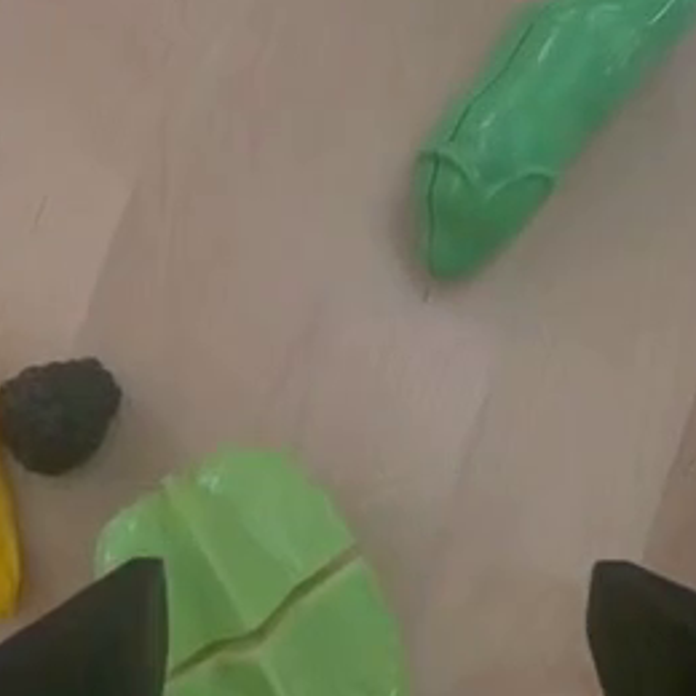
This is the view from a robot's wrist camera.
Before the grasp: does the dark ball fit within a 1.5 cm grip aperture?
=> no
